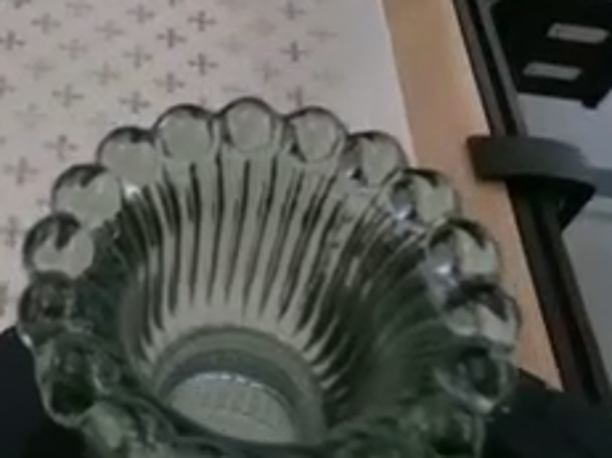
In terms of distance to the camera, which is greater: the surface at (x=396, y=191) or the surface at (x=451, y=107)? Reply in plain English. The surface at (x=451, y=107) lies farther out.
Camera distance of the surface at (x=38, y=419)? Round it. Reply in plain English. It's 7 centimeters away.
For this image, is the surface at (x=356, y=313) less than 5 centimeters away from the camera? no
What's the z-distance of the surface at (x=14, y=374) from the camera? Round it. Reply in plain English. Somewhere near 7 centimeters.
